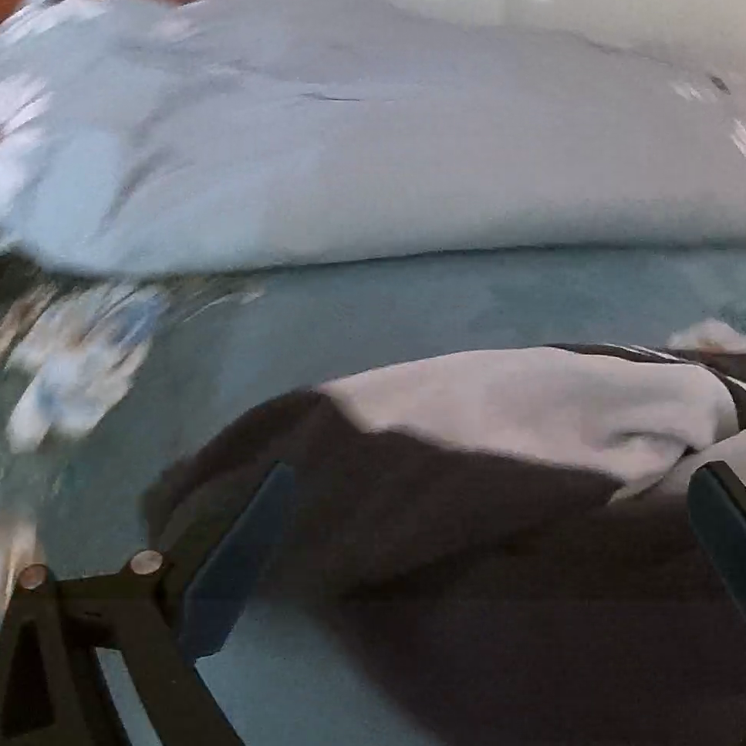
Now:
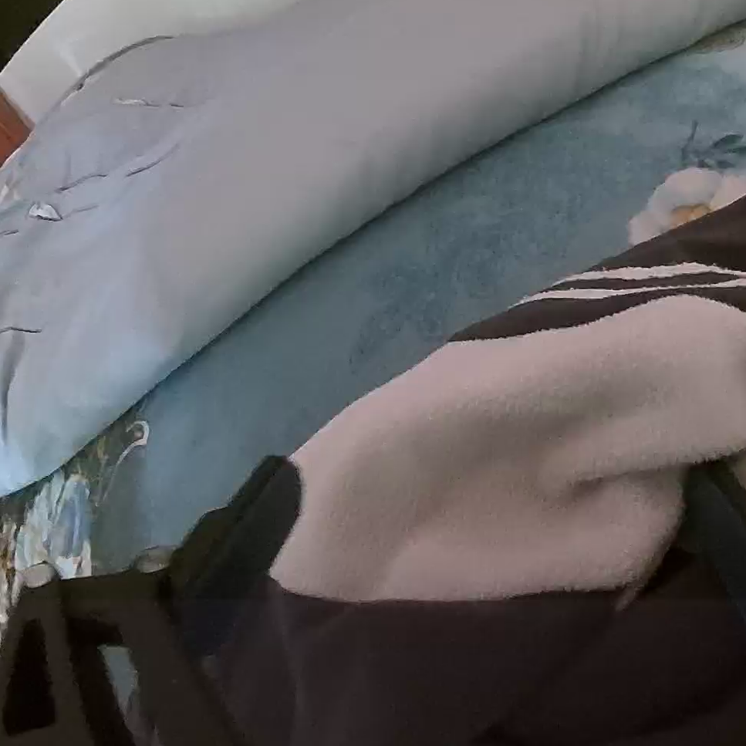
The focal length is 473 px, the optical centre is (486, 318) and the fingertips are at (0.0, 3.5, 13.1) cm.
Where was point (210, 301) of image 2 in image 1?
[358, 236]
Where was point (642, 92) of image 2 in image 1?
[718, 261]
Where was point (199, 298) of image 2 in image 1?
[350, 229]
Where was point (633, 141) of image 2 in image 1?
[697, 289]
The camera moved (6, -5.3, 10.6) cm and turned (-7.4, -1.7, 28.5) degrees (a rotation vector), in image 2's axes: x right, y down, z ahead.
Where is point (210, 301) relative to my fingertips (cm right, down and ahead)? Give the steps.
Match in image 1: (358, 236)
Lens distortion: too large to triangulate
Estimated depth ~ 28.1 cm
Right of the camera ~ -18.6 cm
Down from the camera ~ -1.2 cm
From the fingertips = (right, down, depth) - fingertips = (-18.6, -1.2, 28.1) - (0.0, 3.5, 13.1) = (-18.6, -4.7, 15.0) cm
Would the fingertips close on that exact spot? no
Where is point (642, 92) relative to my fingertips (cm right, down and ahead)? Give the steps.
Match in image 1: (718, 261)
Lens distortion: too large to triangulate
Estimated depth ~ 28.7 cm
Right of the camera ~ 10.8 cm
Down from the camera ~ -15.6 cm
From the fingertips = (right, down, depth) - fingertips = (10.8, -15.6, 28.7) - (0.0, 3.5, 13.1) = (10.8, -19.1, 15.6) cm
Would the fingertips close on that exact spot? no
